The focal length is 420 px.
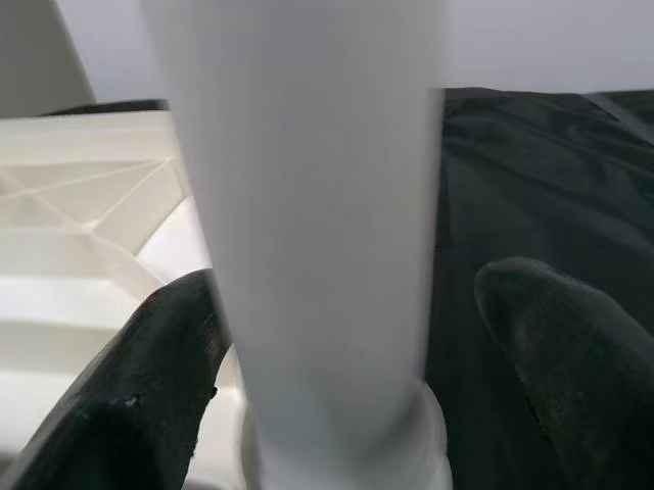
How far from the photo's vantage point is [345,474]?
8.6 cm

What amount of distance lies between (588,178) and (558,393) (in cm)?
35.7

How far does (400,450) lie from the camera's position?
0.087 meters

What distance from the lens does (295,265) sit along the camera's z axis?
61mm

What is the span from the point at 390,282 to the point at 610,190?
361 millimetres

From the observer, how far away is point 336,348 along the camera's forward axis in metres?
0.069

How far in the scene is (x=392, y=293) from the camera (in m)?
0.064

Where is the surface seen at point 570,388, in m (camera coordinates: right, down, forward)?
(0.039, 0.024, 0.066)

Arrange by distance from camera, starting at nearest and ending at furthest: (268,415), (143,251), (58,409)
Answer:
(58,409) → (268,415) → (143,251)

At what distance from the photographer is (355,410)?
0.076m

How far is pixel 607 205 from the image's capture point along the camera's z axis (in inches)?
12.64

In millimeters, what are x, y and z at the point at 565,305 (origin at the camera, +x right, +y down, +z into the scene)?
(41, 11, 72)

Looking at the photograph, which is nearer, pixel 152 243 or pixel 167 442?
pixel 167 442

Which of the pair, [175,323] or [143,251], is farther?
[143,251]

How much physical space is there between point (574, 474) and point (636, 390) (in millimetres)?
18

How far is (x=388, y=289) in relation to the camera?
0.063 meters

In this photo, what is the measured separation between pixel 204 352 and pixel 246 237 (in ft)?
0.083

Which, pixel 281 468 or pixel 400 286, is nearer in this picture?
pixel 400 286

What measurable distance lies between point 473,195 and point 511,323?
26.5 centimetres

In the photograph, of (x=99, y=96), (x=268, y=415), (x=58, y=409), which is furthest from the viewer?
(x=99, y=96)

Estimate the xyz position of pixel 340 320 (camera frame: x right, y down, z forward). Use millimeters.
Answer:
(2, 13, 66)

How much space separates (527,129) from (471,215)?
207 millimetres

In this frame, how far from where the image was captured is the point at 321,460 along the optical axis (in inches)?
3.32
